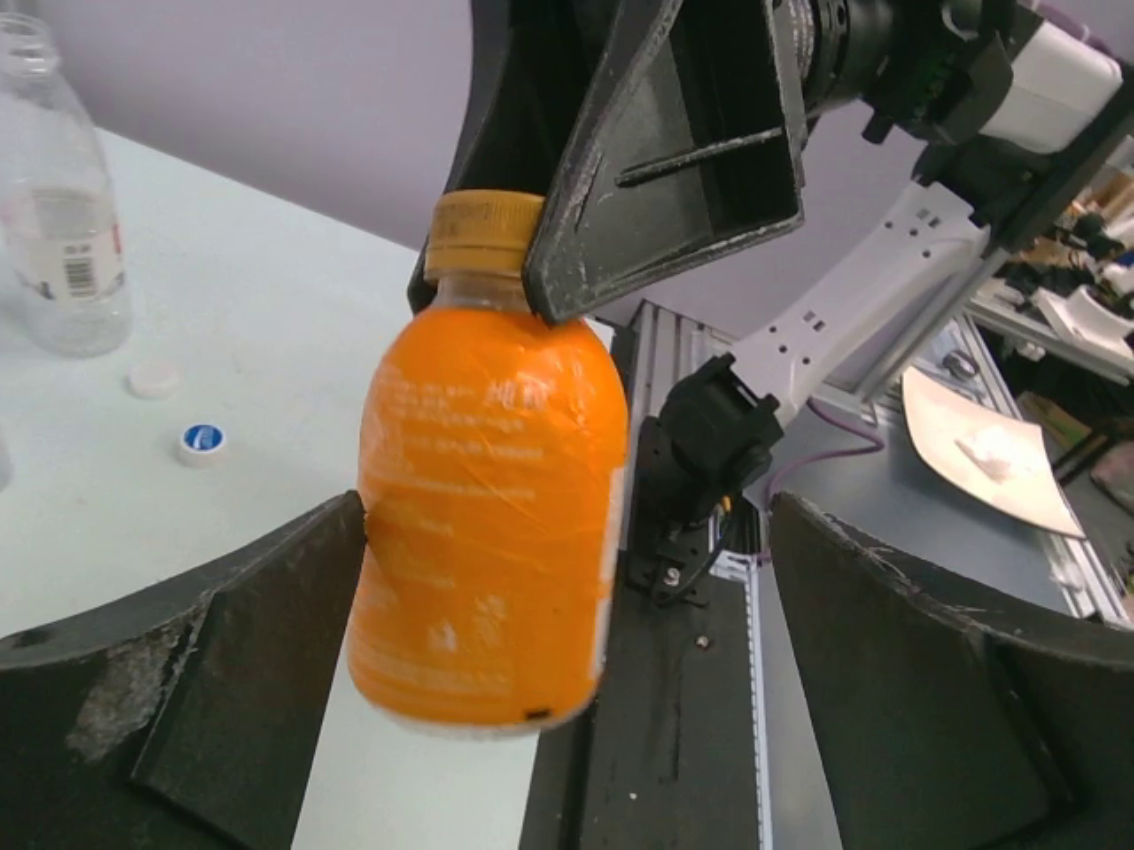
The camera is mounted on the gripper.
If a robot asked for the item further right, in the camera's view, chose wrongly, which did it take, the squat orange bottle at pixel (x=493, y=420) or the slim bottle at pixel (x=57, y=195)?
The slim bottle.
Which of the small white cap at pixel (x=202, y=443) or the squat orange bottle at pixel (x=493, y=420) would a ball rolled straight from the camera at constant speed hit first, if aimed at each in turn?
The squat orange bottle.
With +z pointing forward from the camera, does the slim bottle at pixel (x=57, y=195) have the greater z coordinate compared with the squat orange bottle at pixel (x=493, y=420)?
Yes.
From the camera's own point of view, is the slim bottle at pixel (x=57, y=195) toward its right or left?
Left.
